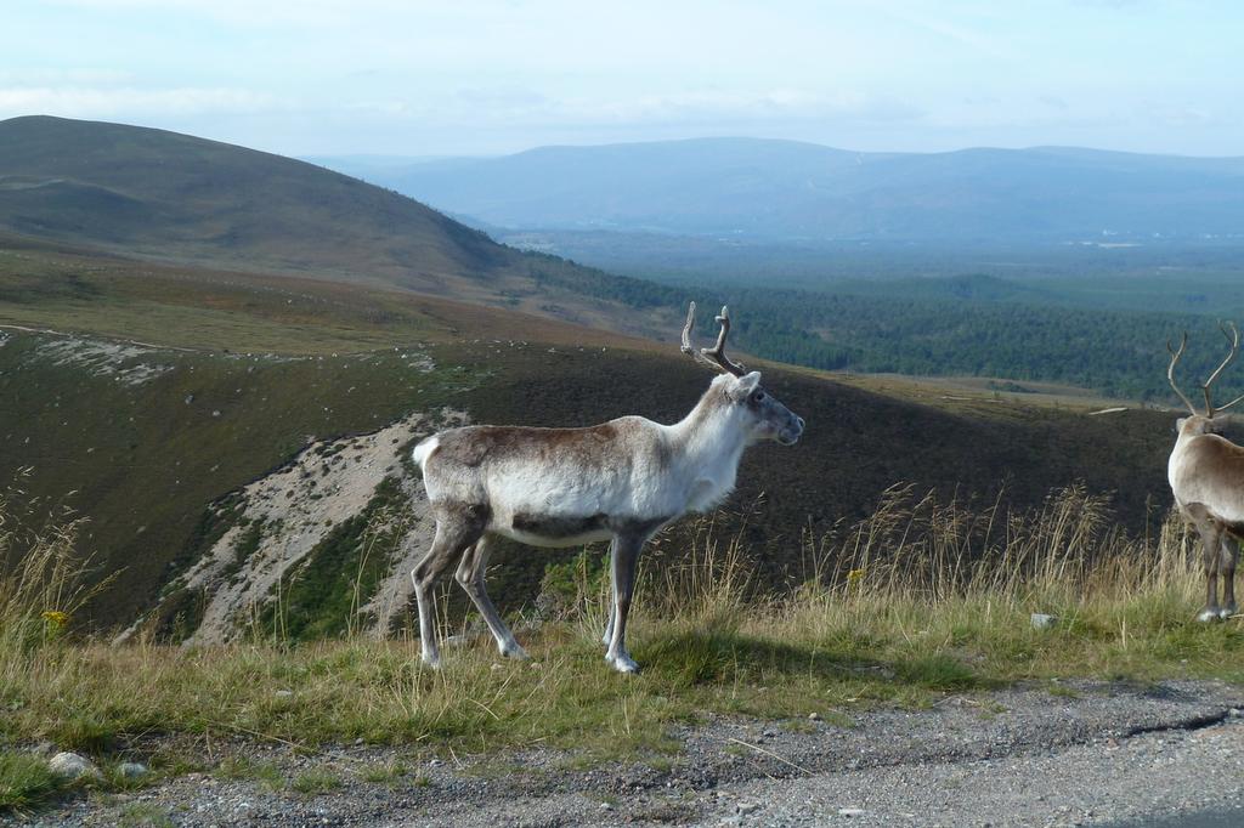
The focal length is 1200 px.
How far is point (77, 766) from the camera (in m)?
6.688
